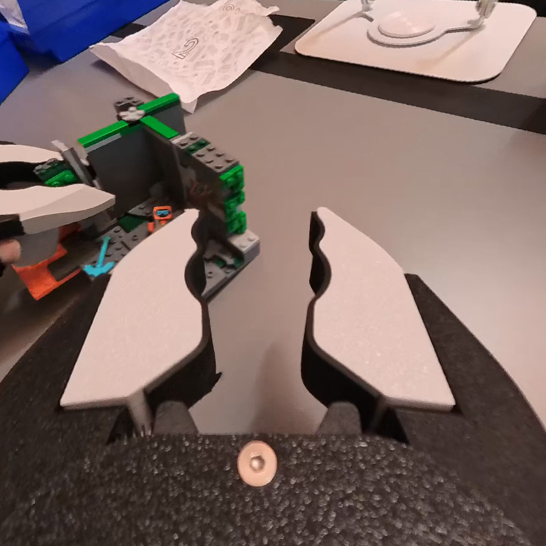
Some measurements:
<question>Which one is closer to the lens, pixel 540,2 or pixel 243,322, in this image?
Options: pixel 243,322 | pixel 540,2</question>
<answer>pixel 243,322</answer>
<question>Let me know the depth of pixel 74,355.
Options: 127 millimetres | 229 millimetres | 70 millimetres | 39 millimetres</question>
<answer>70 millimetres</answer>
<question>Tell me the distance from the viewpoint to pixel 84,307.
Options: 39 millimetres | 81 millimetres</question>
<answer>81 millimetres</answer>
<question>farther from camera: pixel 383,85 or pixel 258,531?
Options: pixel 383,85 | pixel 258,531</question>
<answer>pixel 383,85</answer>
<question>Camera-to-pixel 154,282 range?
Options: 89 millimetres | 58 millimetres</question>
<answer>89 millimetres</answer>
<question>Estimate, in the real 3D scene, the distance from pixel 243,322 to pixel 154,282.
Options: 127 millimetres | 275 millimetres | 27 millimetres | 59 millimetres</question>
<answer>127 millimetres</answer>
